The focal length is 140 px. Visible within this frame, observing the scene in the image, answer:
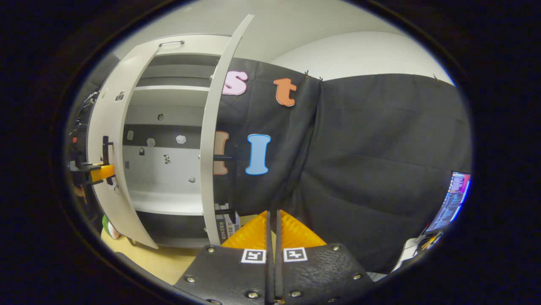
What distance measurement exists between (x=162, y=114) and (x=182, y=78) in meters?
0.224

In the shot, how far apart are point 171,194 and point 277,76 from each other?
46.55 inches

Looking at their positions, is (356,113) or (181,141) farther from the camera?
(356,113)

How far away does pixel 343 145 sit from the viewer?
33.02 inches

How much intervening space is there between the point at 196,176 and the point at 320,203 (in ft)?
2.882

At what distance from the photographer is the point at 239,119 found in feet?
2.921

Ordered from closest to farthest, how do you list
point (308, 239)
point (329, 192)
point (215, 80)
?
point (308, 239) → point (215, 80) → point (329, 192)

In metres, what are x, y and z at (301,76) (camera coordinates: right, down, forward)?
(0.273, -0.825, 1.020)

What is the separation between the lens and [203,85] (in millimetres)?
520

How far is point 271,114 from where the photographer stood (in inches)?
38.84

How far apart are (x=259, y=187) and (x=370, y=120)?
0.972 m

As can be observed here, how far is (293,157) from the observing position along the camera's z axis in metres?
1.074

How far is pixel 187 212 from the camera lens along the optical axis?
0.410 m

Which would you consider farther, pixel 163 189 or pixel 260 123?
pixel 260 123

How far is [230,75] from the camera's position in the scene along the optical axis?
0.793 metres

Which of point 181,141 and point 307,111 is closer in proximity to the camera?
point 181,141

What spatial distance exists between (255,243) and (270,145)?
0.957 metres

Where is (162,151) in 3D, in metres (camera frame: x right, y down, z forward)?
(-0.502, -0.025, 0.481)

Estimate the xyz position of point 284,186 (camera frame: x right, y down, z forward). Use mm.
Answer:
(116, 297, 1140)

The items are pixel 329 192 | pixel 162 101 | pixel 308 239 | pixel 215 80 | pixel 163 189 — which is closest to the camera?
pixel 308 239

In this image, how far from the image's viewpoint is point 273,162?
105.1cm

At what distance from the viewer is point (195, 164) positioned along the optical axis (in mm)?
584

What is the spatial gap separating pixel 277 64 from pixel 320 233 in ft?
9.176
